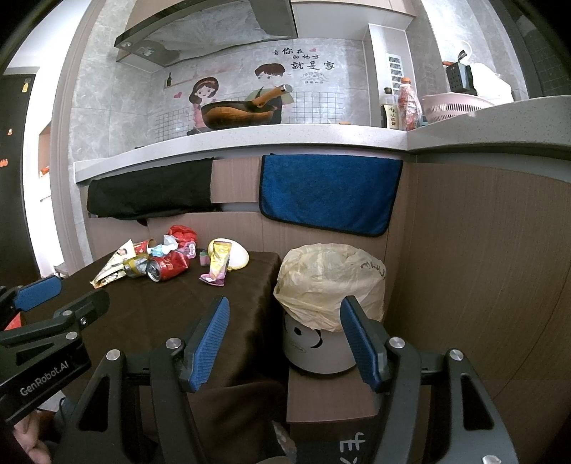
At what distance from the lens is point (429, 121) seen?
1.501 ft

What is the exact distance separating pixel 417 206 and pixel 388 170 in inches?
4.78

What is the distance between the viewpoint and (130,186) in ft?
2.03

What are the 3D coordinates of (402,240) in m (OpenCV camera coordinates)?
(0.344, -0.002, 0.574)

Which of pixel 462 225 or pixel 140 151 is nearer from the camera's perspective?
pixel 462 225

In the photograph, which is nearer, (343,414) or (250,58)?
(343,414)

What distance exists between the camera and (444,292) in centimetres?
34.3

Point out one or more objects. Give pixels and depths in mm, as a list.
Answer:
- white bin (323, 348): 439 mm

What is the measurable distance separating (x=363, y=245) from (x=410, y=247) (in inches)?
5.41

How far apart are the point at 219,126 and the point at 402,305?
0.88 meters

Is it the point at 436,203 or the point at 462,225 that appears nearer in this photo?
the point at 462,225

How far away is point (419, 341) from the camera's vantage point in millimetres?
412

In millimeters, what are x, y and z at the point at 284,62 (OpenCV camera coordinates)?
(3, -975, 904)

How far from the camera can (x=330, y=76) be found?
90.2 cm

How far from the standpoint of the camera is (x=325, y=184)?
1.824ft

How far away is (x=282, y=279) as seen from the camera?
47.2 centimetres

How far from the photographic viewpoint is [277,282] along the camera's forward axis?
0.53m

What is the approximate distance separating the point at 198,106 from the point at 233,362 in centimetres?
131.6
